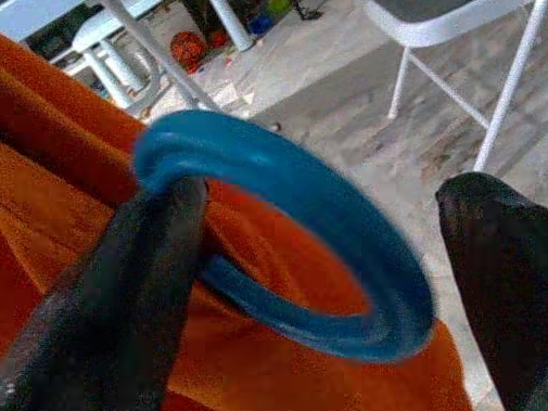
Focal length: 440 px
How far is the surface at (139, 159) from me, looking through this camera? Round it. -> It's roughly 0.08 m from the lens.
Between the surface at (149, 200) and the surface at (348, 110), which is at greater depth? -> The surface at (348, 110) is deeper.
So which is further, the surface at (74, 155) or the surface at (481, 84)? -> the surface at (481, 84)
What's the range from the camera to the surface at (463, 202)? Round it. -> Depth: 0.09 m.
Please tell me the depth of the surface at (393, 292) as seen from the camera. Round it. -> Somewhere near 0.07 m.
